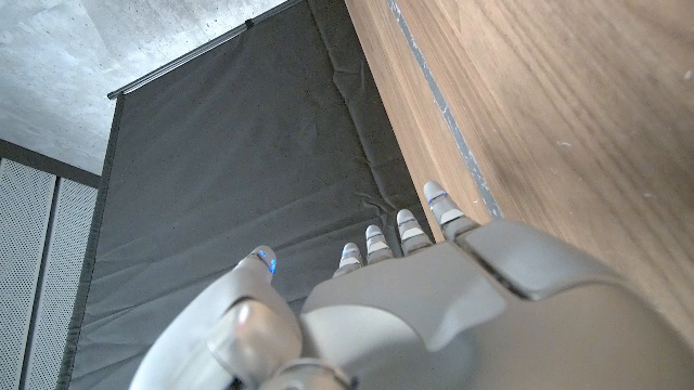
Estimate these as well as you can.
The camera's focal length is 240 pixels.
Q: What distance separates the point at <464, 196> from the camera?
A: About 0.284 m.
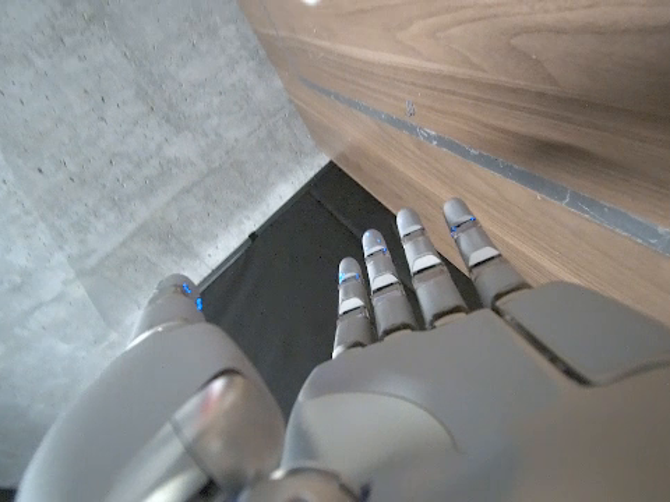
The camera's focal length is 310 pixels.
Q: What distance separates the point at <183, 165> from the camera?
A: About 0.868 m.
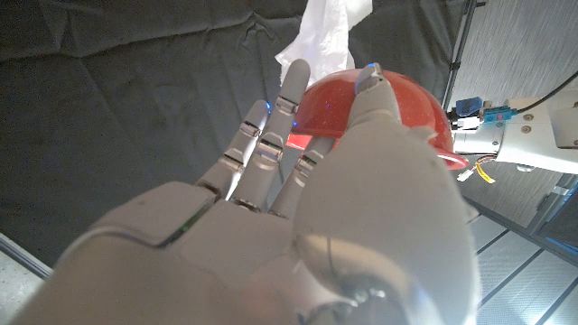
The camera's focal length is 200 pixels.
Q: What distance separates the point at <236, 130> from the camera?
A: About 0.620 m.
